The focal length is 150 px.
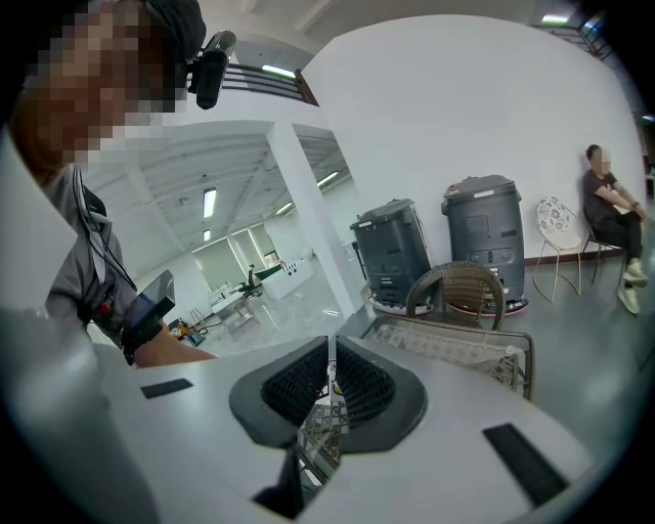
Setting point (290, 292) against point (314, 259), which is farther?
point (314, 259)

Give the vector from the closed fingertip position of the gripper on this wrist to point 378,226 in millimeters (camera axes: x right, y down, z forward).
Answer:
(422, -342, 1159)

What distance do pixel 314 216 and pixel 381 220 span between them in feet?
2.159

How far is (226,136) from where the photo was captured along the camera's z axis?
1337 millimetres

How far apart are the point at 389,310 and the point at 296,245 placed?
4889 mm

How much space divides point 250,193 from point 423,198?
10.687ft

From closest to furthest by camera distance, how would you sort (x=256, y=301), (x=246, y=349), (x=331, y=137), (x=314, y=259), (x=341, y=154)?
1. (x=331, y=137)
2. (x=246, y=349)
3. (x=341, y=154)
4. (x=256, y=301)
5. (x=314, y=259)

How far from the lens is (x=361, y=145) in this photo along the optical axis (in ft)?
5.659

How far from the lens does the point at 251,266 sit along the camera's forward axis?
5.314 m

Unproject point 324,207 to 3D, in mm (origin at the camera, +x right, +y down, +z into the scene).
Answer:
(-46, -573, 1609)

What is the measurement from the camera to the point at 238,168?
2150mm

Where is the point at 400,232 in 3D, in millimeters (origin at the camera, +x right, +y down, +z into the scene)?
(596, -233, 1216)

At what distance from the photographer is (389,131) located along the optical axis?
4.709 feet

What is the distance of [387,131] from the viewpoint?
1.449 meters

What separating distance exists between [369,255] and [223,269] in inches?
231.32

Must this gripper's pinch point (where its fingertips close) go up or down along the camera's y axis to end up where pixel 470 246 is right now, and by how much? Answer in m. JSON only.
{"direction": "up", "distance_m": 0.158}

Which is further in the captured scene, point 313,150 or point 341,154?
point 341,154

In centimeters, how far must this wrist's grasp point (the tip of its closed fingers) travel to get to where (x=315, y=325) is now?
247.8

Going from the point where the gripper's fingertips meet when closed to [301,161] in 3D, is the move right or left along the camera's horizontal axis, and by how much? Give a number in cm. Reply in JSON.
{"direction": "left", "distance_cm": 28.7}

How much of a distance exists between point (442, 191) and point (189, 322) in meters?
7.214

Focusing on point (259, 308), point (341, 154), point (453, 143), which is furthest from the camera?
point (259, 308)

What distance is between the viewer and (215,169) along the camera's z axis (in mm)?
1808

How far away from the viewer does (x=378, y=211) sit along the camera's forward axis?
4.537ft

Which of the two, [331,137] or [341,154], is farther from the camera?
[341,154]

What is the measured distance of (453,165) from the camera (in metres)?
1.198

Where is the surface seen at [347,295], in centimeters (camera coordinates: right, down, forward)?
(20.8, 39.6, 173.7)

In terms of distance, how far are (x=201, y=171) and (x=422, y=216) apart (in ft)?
9.982
